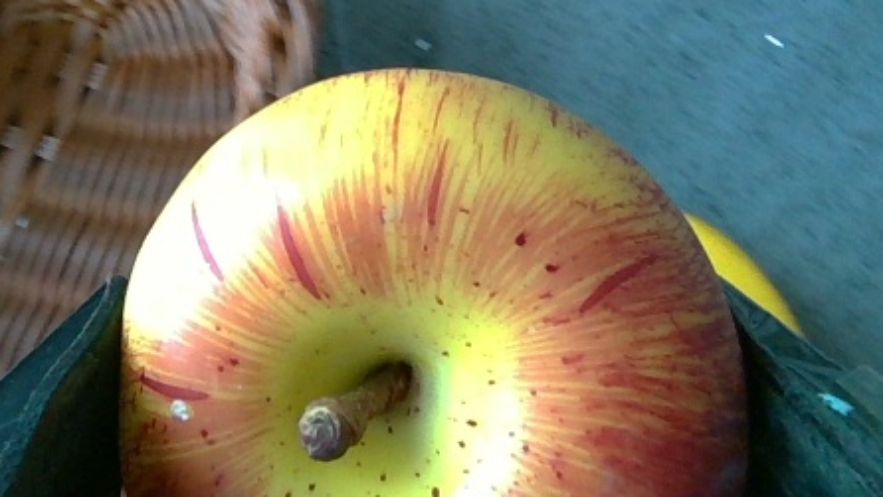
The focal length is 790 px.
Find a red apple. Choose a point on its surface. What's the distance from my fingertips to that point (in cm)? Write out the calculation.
Where the fingertips would meet: at (404, 301), depth ≈ 10.2 cm
Red apple: at (422, 248), depth ≈ 7.3 cm
Ahead = object depth - fingertip depth = 7.3 - 10.2 = -2.9 cm
Right of the fingertips ≈ -0.1 cm
Down from the fingertips ≈ -1.1 cm
Distance = sqrt(ahead^2 + right^2 + down^2) = sqrt((-2.9)^2 + (-0.1)^2 + (-1.1)^2) = 3.1 cm
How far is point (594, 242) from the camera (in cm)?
7.2
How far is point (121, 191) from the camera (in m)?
0.266
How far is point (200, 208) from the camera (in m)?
0.081
